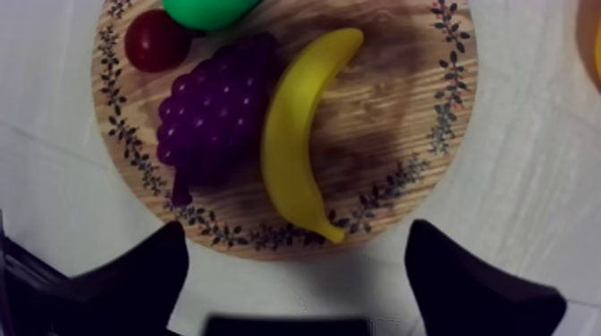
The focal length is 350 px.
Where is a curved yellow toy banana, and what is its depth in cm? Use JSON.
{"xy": [322, 60], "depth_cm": 21.5}
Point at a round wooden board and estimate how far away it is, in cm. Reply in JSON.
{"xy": [393, 114], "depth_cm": 24.7}
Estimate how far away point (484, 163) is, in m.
0.256
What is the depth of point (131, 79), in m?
0.249
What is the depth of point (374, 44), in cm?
24.0
